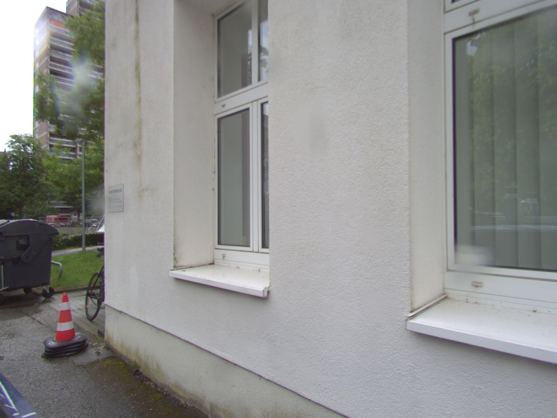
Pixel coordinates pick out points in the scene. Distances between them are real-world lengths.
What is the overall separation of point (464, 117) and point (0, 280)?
723cm

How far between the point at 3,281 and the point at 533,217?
738 cm

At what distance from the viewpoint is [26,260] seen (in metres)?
6.19

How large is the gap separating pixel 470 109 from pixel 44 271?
7225 mm

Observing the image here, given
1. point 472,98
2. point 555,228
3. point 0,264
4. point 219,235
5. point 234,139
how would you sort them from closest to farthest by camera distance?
point 472,98 < point 555,228 < point 219,235 < point 234,139 < point 0,264

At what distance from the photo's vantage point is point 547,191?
1.81 meters

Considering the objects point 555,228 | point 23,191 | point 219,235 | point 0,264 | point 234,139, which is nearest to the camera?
point 555,228

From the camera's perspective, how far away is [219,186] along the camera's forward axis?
3.14 metres

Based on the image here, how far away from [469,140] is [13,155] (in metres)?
55.3

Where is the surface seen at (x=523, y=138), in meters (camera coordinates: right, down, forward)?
(1.29, -0.36, 1.86)

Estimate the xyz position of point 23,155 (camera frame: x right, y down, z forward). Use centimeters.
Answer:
(-3269, -669, 4535)

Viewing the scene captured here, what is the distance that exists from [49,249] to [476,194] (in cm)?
720

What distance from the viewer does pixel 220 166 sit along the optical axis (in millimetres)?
3160

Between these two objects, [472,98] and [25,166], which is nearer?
[472,98]

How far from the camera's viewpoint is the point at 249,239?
357cm

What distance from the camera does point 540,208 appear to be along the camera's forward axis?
190 cm

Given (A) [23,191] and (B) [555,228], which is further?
(A) [23,191]

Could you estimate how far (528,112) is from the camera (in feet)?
6.08

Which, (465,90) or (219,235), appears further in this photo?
(219,235)

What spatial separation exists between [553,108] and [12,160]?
55.1 meters

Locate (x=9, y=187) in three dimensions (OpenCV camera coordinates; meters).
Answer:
(-35.05, -2.72, 46.13)

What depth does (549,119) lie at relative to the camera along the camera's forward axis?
6.19ft

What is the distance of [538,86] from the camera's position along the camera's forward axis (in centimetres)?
187
